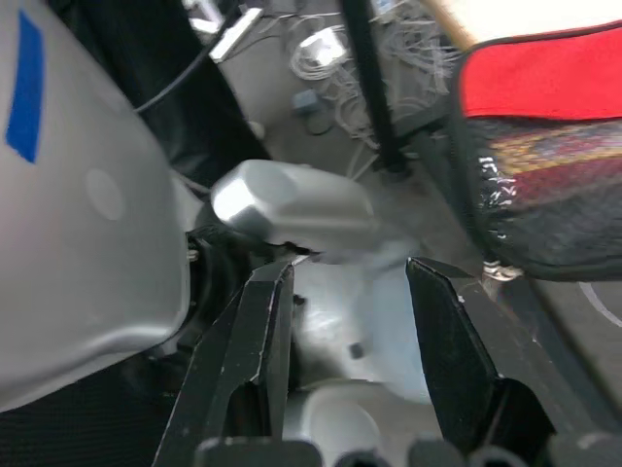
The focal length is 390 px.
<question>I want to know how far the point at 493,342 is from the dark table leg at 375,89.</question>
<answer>0.998 m</answer>
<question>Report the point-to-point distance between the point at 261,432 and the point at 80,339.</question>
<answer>0.097 m</answer>
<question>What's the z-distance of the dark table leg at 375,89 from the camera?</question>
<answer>0.972 m</answer>
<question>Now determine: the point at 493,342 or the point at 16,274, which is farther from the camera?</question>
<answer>The point at 16,274</answer>
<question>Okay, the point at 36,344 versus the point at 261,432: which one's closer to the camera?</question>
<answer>The point at 261,432</answer>
